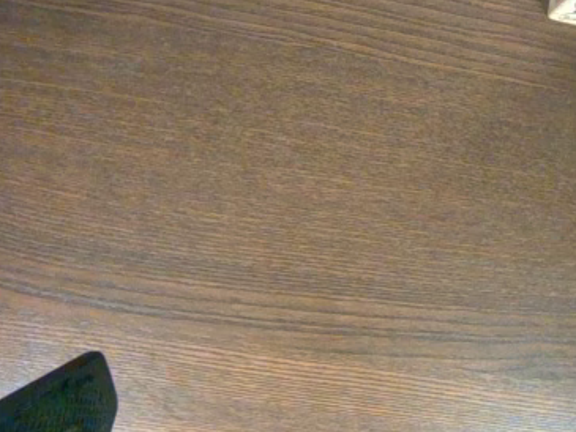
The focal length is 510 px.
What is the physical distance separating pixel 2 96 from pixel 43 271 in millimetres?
101

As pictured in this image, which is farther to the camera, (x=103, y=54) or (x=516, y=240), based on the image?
(x=103, y=54)

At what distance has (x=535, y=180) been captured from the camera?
28.1 centimetres

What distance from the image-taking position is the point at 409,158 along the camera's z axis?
288mm

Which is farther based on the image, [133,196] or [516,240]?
[133,196]

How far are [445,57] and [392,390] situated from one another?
0.637 feet

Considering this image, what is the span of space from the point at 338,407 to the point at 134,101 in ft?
0.677

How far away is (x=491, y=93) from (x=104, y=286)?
24.5 cm

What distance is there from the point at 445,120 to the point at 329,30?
0.282ft

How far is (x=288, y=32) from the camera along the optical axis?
297mm

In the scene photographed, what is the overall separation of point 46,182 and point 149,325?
98 mm

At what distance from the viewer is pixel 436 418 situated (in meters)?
0.282

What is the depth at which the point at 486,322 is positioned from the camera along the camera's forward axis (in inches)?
11.07

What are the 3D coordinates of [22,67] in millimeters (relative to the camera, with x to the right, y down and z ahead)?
(-147, -84, 310)

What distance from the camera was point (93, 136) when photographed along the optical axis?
1.000ft

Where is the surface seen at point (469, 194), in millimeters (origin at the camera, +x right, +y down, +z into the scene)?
(105, -12, 284)

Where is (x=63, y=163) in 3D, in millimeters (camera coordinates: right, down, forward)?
(-123, -30, 306)

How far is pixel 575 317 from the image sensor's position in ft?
0.907

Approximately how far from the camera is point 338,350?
0.289m

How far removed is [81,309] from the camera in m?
0.302
